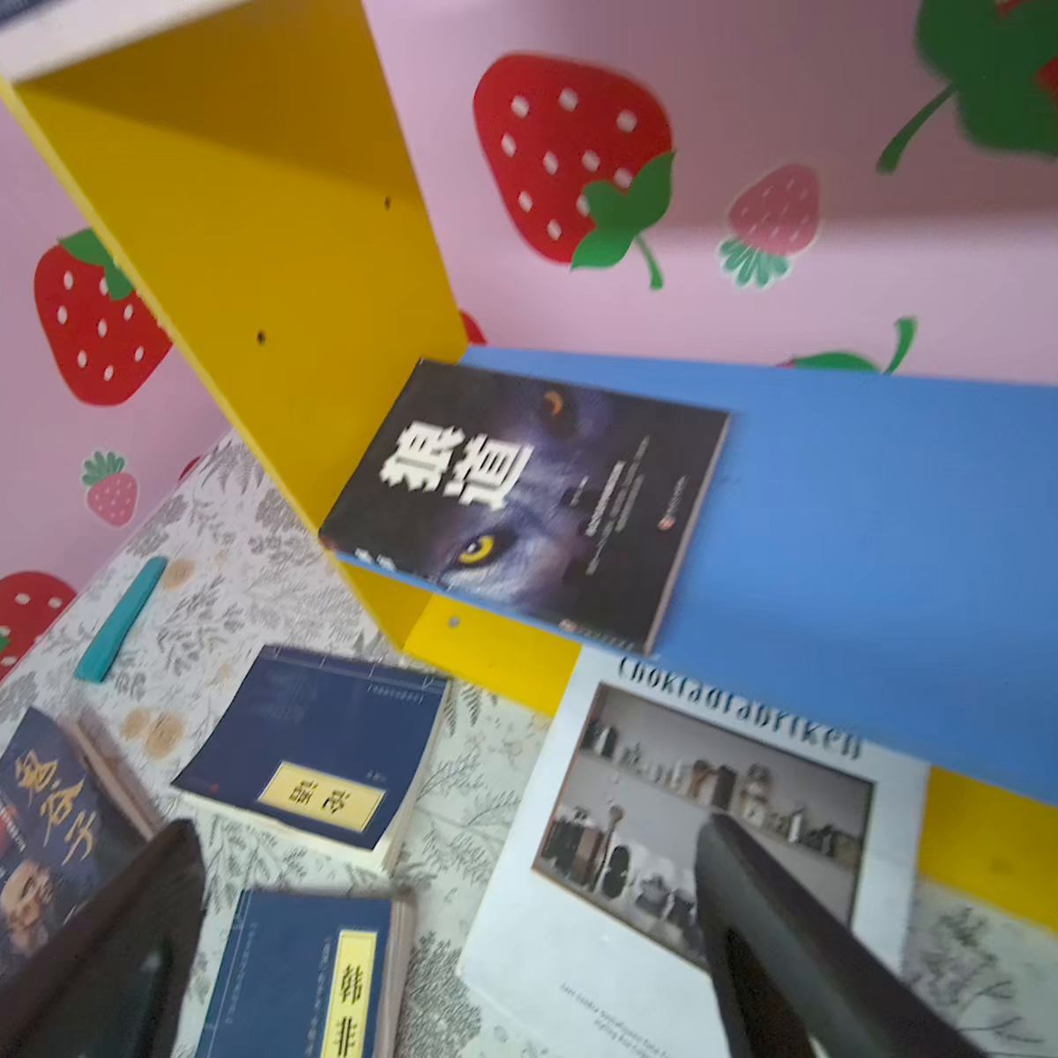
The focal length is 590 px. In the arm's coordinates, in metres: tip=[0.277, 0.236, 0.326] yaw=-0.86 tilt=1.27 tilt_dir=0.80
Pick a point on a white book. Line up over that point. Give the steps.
White book: pixel (584, 949)
Where the gripper would land: (575, 1012)
Gap right in the picture ≈ -0.003 m
Gap up in the picture ≈ 0.036 m
Picture right, in the arm's axes = (cos(yaw), sin(yaw)) = (cos(-0.86), sin(-0.86)) = (0.652, -0.758)
Picture up, in the arm's axes = (-sin(yaw), cos(yaw)) = (0.758, 0.652)
Move = gap right × picture right + gap up × picture up = -0.003 × (0.652, -0.758) + 0.036 × (0.758, 0.652) = (0.025, 0.026) m
Target = tip + move = (0.277, 0.236) + (0.025, 0.026) = (0.302, 0.262) m
Length of the move = √(0.025² + 0.026²) = 0.036 m
Already lined up (within 0.02 m)? 0.036 ≥ 0.02, so no
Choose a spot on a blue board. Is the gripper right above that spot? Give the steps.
Blue board: pixel (996, 575)
Where the gripper would land: (575, 1012)
Gap right in the picture ≈ 0.199 m
Gap up in the picture ≈ 0.125 m
Picture right, in the arm's axes = (cos(yaw), sin(yaw)) = (cos(-0.86), sin(-0.86)) = (0.652, -0.758)
Picture up, in the arm's axes = (-sin(yaw), cos(yaw)) = (0.758, 0.652)
Move = gap right × picture right + gap up × picture up = 0.199 × (0.652, -0.758) + 0.125 × (0.758, 0.652) = (0.224, -0.069) m
Target = tip + move = (0.277, 0.236) + (0.224, -0.069) = (0.501, 0.167) m
Length of the move = √(0.224² + (-0.069)²) = 0.234 m
Lined up (within 0.02 m)? 0.234 ≥ 0.02, so no
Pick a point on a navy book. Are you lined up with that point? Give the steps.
Navy book: pixel (314, 957)
Where the gripper would land: (575, 1012)
Gap right in the picture ≈ -0.172 m
Gap up in the picture ≈ 0.050 m
Picture right, in the arm's axes = (cos(yaw), sin(yaw)) = (cos(-0.86), sin(-0.86)) = (0.652, -0.758)
Picture up, in the arm's axes = (-sin(yaw), cos(yaw)) = (0.758, 0.652)
Move = gap right × picture right + gap up × picture up = -0.172 × (0.652, -0.758) + 0.050 × (0.758, 0.652) = (-0.074, 0.163) m
Target = tip + move = (0.277, 0.236) + (-0.074, 0.163) = (0.203, 0.399) m
Length of the move = √((-0.074)² + 0.163²) = 0.179 m
Lined up (within 0.02 m)? 0.179 ≥ 0.02, so no
